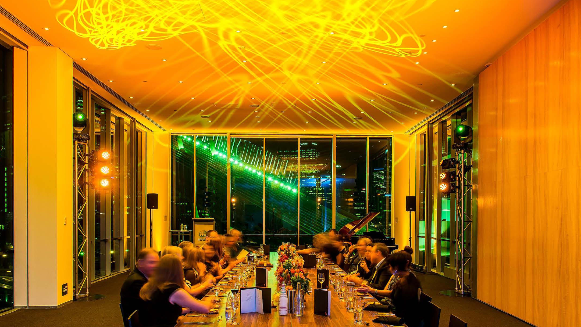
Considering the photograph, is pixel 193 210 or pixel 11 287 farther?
pixel 193 210

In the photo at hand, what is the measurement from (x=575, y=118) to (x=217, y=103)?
7.83 meters

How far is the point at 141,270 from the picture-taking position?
463cm

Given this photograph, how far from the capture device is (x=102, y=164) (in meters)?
9.02

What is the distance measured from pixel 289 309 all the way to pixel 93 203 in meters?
7.16

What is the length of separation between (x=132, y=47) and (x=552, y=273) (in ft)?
21.7

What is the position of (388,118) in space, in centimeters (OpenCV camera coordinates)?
(266, -123, 1368)

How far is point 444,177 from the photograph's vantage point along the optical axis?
10076mm

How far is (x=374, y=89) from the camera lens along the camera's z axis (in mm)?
10245

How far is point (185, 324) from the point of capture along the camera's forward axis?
3.83 meters

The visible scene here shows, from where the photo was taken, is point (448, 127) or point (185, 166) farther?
point (185, 166)

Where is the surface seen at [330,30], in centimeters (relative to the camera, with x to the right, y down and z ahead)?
(55, -180, 682)

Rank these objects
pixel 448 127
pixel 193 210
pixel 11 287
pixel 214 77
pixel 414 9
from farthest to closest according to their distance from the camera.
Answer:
1. pixel 193 210
2. pixel 448 127
3. pixel 214 77
4. pixel 11 287
5. pixel 414 9

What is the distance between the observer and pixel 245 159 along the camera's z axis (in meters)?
16.8

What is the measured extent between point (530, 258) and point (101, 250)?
898 centimetres

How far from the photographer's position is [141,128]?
14369 millimetres

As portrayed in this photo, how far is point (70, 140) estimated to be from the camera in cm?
836

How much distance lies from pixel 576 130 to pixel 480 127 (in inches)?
128

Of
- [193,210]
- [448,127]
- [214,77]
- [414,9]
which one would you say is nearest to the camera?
[414,9]

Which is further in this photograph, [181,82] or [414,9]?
[181,82]

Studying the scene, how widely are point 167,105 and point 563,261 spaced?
9.15 metres

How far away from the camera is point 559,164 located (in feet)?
20.2

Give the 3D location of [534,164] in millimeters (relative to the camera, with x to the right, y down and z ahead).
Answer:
(3322, 15, 6826)
